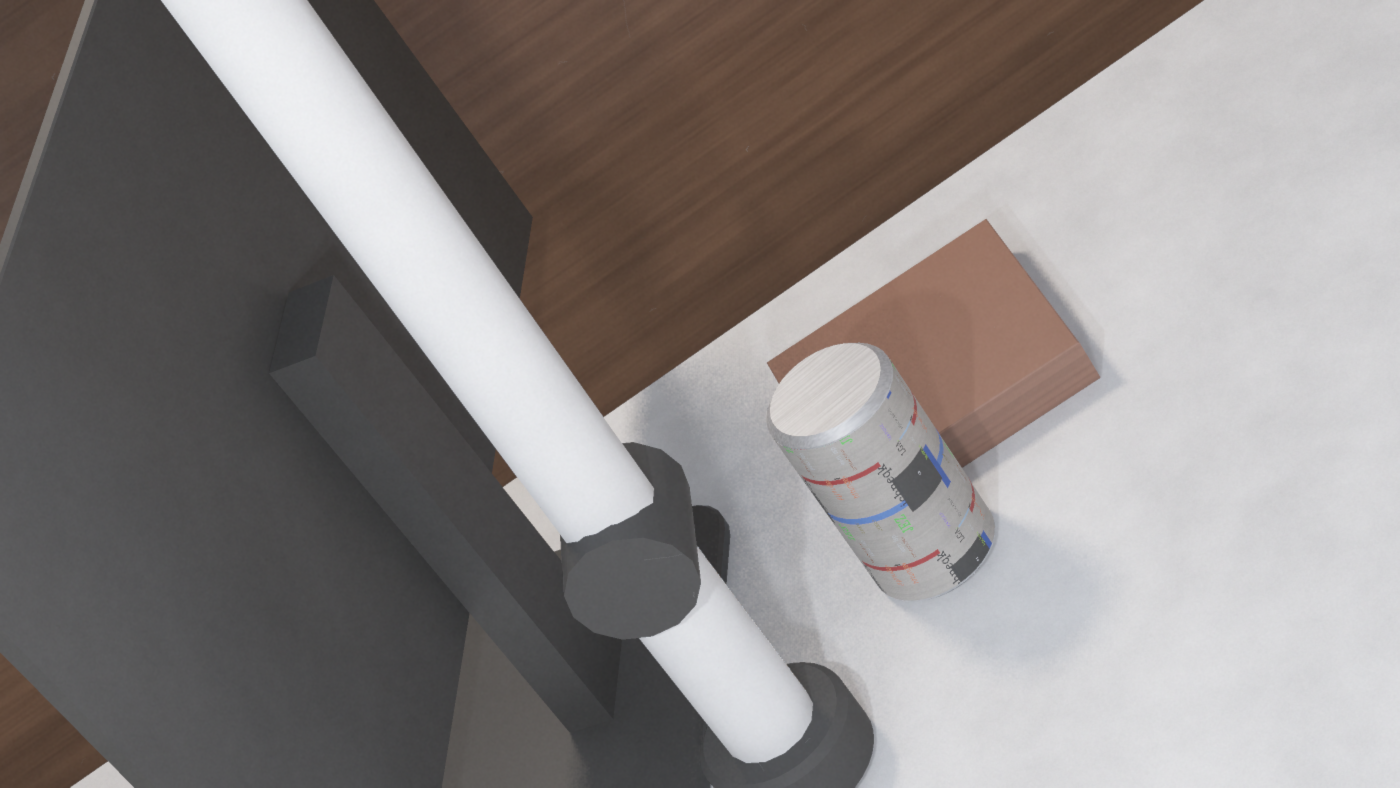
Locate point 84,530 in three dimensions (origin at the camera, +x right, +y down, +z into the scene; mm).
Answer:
(-244, 54, 1244)

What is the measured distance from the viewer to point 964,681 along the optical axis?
1470 mm

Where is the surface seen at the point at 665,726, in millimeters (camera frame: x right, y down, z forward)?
(-17, 163, 1536)

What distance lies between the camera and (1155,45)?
5.700 ft

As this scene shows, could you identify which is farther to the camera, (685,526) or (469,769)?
(469,769)

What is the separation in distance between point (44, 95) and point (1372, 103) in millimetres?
732

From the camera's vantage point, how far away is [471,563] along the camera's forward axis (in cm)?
148.9

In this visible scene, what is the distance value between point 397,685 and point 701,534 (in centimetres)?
24.6

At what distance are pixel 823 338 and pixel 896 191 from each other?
0.347 metres

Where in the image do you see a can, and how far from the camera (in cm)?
(881, 471), 146.2 cm

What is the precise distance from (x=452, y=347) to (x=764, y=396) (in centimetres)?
43.4

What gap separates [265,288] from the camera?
1.436 m

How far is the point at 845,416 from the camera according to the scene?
56.99 inches

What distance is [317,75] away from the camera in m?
1.202

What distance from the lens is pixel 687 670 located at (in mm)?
1408

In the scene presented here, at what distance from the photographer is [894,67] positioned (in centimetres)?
194.0

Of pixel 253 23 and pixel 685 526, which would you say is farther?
pixel 685 526

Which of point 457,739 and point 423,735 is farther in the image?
point 457,739
